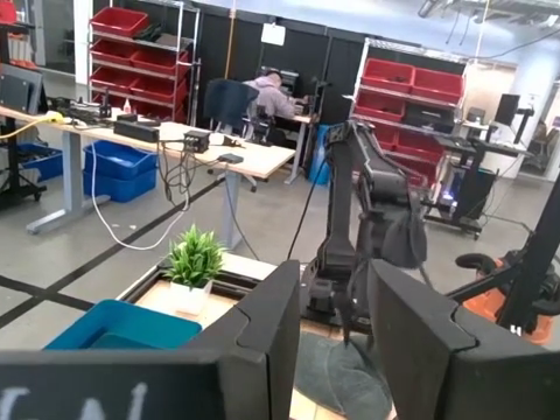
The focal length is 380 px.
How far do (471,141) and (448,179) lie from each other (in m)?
0.573

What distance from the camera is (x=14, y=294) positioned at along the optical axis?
208.1 cm

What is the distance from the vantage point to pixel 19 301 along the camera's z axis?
2.038 meters

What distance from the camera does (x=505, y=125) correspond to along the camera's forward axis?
12.345ft

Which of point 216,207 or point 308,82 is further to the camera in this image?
point 308,82

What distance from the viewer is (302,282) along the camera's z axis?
864 millimetres

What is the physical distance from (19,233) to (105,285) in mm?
885

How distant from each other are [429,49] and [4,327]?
185.17 inches

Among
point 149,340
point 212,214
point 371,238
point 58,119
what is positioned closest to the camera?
point 371,238

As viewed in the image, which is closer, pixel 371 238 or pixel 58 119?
pixel 371 238

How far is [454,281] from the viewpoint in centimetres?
294.7

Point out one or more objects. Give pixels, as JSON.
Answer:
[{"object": "workstation", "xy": [273, 96]}]

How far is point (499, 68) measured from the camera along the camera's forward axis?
414.3cm

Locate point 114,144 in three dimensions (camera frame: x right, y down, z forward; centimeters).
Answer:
(-149.4, -59.8, 351.4)

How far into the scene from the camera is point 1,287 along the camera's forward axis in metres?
2.117

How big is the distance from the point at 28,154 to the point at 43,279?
5.311 ft

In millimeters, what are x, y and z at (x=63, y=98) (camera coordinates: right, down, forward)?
(-1453, -750, 2617)

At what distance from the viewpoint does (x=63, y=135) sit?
107.60 inches
